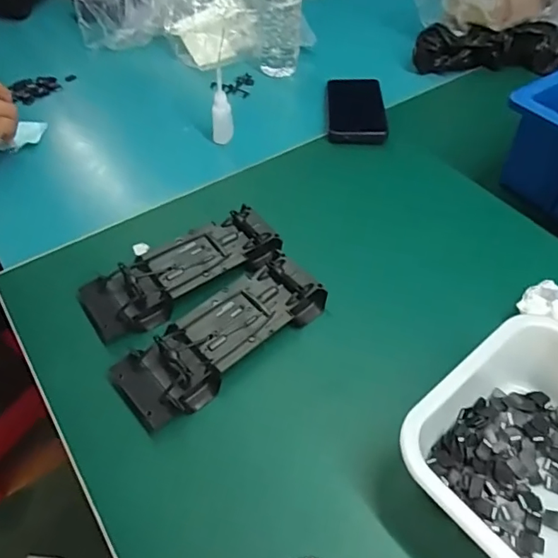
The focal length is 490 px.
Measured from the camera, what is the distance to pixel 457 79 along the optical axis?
0.749 m

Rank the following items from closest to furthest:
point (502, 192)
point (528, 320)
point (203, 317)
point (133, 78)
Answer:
point (528, 320)
point (203, 317)
point (502, 192)
point (133, 78)

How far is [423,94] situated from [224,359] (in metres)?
0.524

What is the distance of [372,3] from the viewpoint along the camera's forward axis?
0.981 m

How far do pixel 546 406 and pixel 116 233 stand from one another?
451 millimetres

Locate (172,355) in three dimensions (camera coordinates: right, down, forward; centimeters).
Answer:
(-8.8, 6.4, 40.2)

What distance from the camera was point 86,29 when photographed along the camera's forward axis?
2.751 feet

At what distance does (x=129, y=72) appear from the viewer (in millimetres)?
821

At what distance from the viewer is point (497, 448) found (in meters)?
0.375

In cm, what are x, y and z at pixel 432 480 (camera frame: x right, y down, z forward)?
(9.8, 12.9, 31.1)

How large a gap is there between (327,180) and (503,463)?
0.398m

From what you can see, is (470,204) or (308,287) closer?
(308,287)

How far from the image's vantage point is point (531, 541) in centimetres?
33.8

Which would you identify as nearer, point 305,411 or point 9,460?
point 305,411

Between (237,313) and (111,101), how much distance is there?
539 mm

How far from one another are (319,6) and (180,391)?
89.3 cm

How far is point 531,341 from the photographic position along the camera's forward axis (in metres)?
0.388

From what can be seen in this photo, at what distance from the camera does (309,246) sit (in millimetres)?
640

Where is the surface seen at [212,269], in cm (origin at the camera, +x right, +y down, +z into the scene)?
(-6.5, -1.0, 47.8)

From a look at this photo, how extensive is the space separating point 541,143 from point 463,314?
0.686 ft

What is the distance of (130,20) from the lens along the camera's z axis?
33.90 inches

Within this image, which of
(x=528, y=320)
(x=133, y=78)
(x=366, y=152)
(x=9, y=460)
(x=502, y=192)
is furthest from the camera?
(x=9, y=460)

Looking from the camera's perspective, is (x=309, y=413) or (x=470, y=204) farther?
(x=470, y=204)
